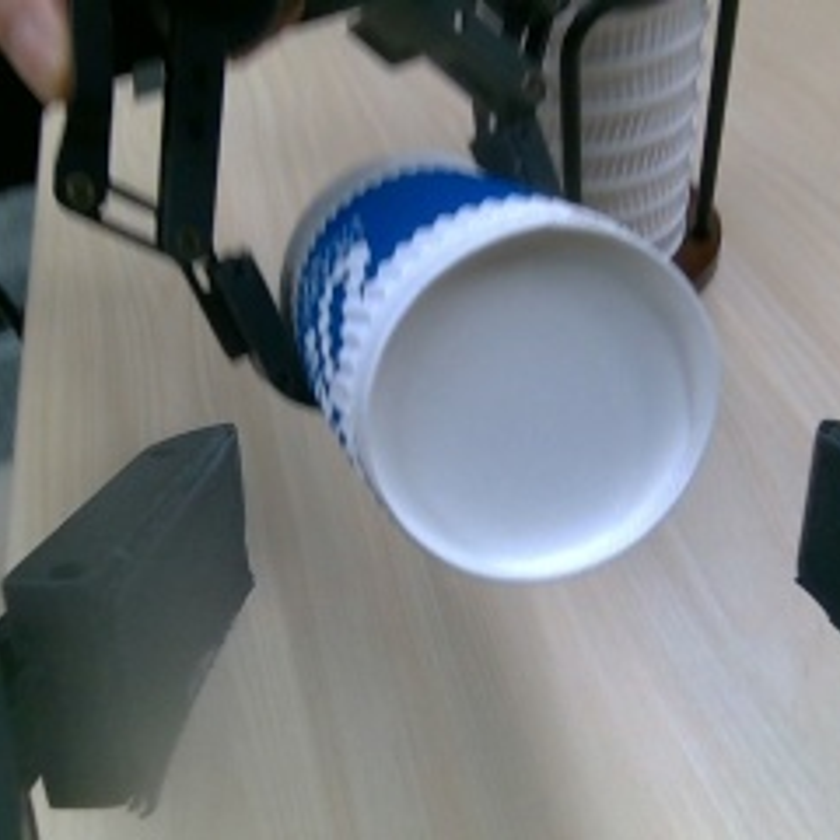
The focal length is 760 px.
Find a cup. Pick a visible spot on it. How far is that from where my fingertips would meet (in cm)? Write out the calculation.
Where the fingertips would meet: pixel (517, 462), depth ≈ 11.2 cm
Cup: pixel (505, 341), depth ≈ 11.3 cm
Ahead = object depth - fingertip depth = 11.3 - 11.2 = 0.1 cm
Right of the fingertips ≈ -0.2 cm
Down from the fingertips ≈ -1.8 cm
Straight-line distance = √(ahead² + right² + down²) = √(0.1² + (-0.2)² + (-1.8)²) = 1.8 cm
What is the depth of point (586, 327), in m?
0.115
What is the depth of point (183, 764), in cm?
22.7
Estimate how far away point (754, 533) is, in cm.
24.9
